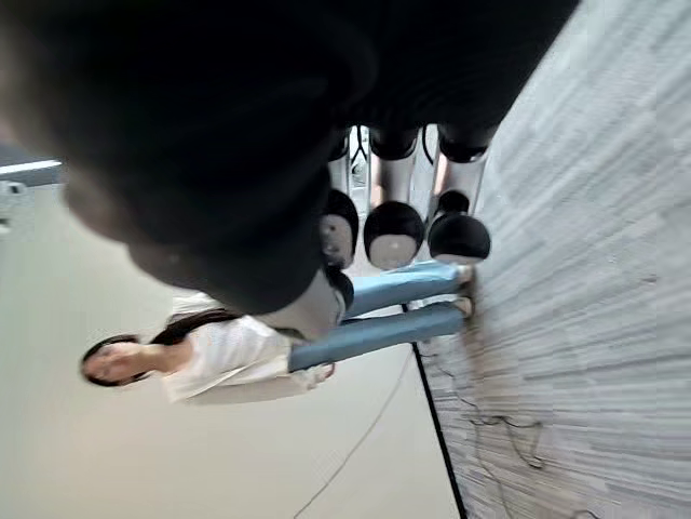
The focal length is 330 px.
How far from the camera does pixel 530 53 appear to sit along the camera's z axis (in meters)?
0.067

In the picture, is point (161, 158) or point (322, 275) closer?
point (161, 158)

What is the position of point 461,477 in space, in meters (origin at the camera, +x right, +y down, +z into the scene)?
(0.726, 1.190, 1.906)

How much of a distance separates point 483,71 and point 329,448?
2.106 m

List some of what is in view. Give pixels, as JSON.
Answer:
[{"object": "person", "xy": [270, 346]}]

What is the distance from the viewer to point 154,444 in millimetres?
1792

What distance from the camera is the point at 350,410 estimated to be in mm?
1985

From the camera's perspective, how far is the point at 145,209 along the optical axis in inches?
2.45

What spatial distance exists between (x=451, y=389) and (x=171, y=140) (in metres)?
1.950

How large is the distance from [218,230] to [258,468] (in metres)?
2.093

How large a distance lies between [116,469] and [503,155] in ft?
7.550

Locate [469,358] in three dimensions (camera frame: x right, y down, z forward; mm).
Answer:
(594, 383, 1470)

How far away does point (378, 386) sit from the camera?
2056 millimetres

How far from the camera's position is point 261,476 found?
1.797m

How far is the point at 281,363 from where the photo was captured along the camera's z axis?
1.231 metres

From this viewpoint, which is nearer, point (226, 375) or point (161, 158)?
point (161, 158)

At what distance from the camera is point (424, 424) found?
2.004m

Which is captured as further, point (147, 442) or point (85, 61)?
point (147, 442)
